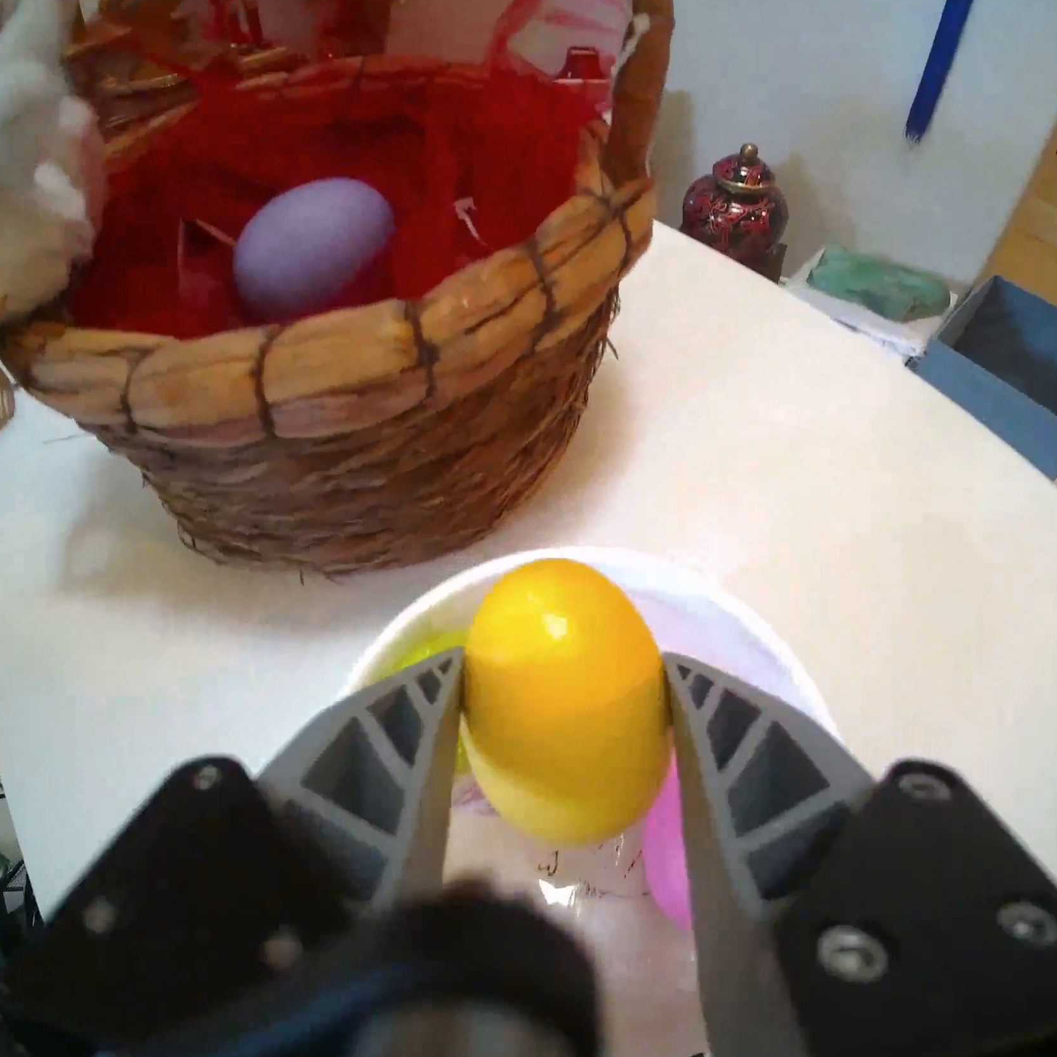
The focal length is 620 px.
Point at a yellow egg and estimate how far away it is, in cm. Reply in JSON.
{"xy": [566, 727], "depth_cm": 11.0}
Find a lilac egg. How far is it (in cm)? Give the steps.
Location: (317, 236)
Opposite edges: (240, 302), (374, 188)
Apparent size = √((374 - 240)² + (302 - 188)²) = 176 px
Physical size ≈ 5.4 cm
Distance from the camera = focal length × physical size / apparent size = 620 × 5.4 / 176 = 19.0 cm
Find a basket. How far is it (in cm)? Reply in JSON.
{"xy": [340, 442], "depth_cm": 16.7}
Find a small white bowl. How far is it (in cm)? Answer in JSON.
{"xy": [589, 890], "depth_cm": 17.1}
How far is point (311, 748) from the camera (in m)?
0.084
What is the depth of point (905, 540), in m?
0.262
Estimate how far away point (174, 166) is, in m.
0.237
